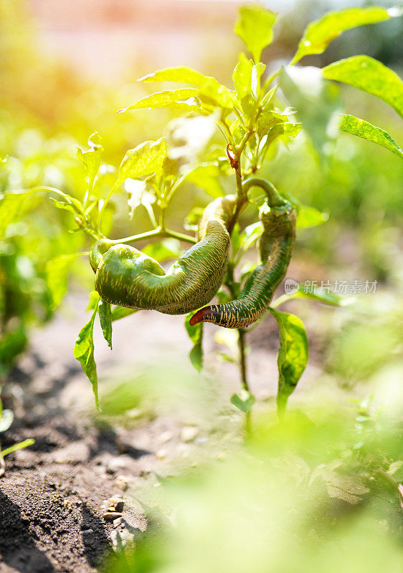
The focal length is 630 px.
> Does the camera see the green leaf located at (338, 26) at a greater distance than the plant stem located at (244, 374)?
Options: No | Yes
No
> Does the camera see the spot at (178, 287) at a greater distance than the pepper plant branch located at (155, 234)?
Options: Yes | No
No
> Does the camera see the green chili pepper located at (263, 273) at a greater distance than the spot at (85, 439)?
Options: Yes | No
No
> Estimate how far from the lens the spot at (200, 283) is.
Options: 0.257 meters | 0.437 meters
0.437 meters
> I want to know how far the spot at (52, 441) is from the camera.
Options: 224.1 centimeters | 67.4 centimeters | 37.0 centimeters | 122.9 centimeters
67.4 centimeters
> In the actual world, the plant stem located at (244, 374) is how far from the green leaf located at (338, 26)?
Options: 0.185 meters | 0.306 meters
0.306 meters
